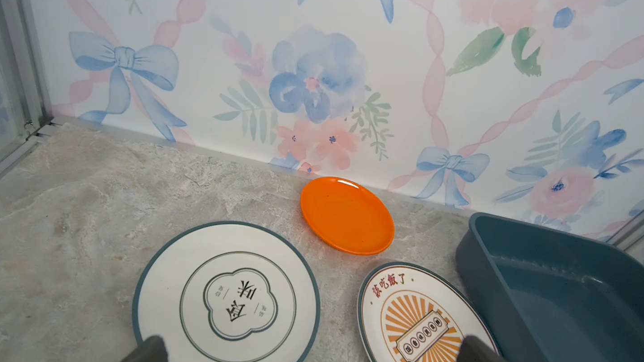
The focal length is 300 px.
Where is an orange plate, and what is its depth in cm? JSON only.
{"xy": [346, 213], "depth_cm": 47.2}
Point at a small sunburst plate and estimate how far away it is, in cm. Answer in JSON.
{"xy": [414, 344], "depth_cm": 34.3}
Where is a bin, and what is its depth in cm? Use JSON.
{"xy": [472, 261], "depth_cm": 42.0}
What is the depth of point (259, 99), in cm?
48.3
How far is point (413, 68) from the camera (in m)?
0.472
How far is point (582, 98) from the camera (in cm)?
51.7
